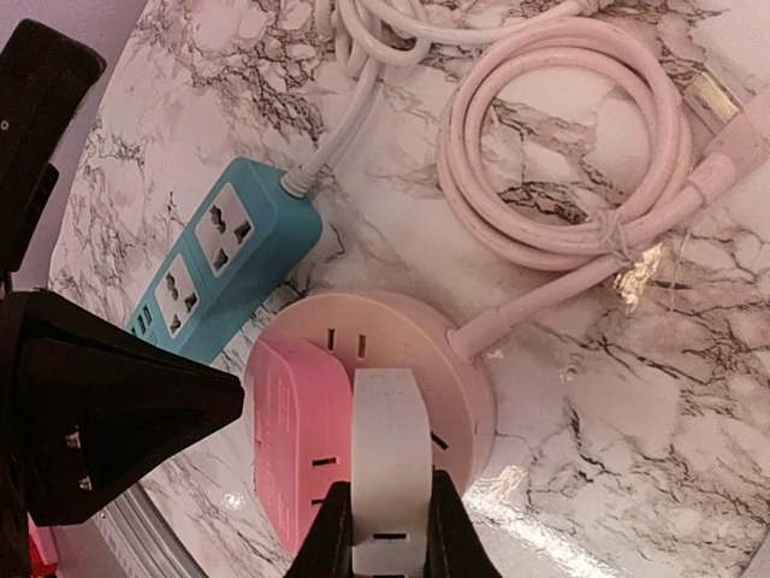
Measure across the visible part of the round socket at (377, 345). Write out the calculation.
Physical size ~ 8.1 cm
Edges: (316, 296), (492, 436)
Size in the image = sqrt((492 - 316)**2 + (436 - 296)**2) = 225 px
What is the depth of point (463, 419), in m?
0.12
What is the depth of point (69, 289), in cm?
37.3
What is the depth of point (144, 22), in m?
0.34
